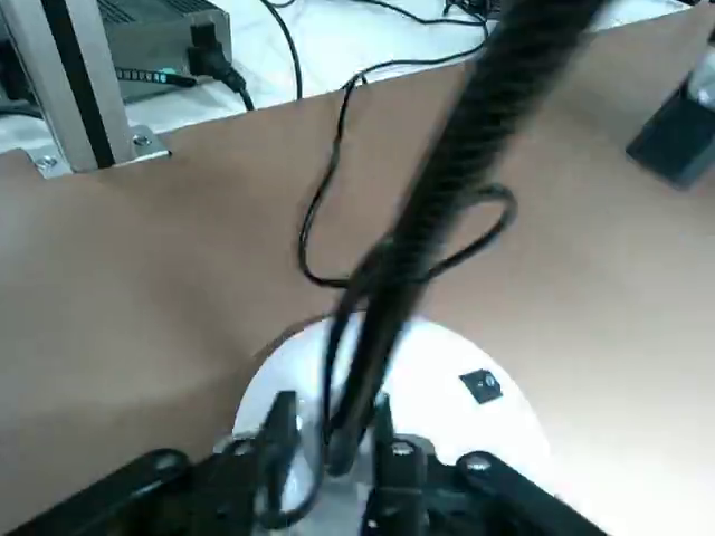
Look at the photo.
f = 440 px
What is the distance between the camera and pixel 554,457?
201 mm
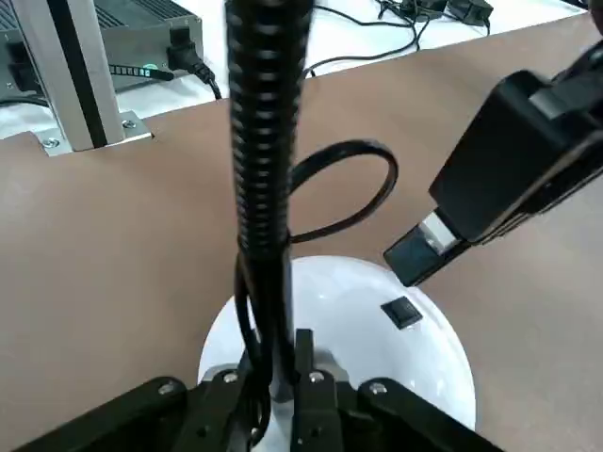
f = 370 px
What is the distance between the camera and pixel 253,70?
51 mm
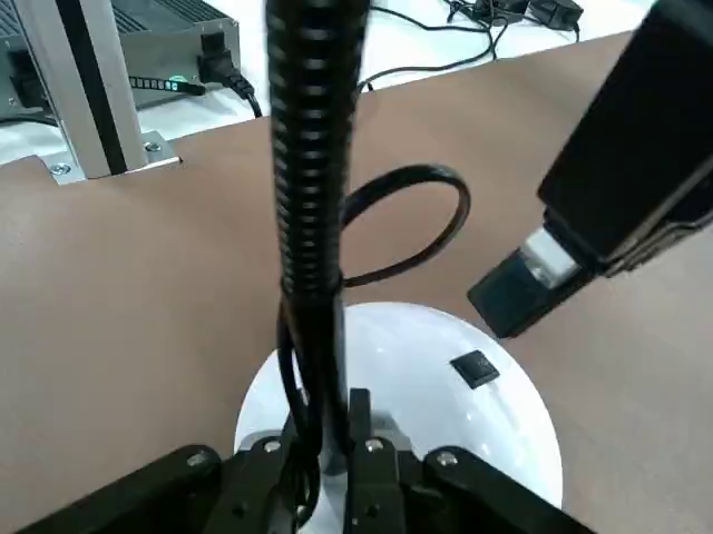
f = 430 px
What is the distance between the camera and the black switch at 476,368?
204 mm
